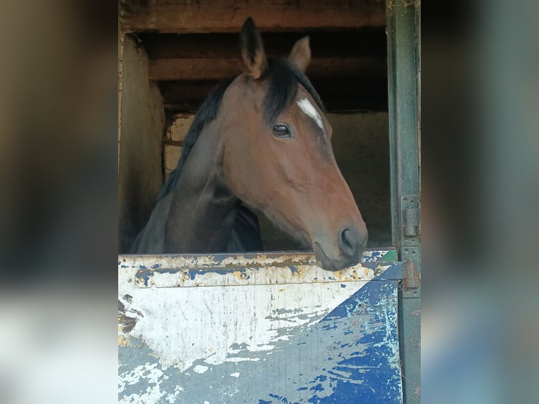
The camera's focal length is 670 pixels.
> Would you mind estimating how wide the brown horse is? (Unit: meters)
approx. 0.57 m
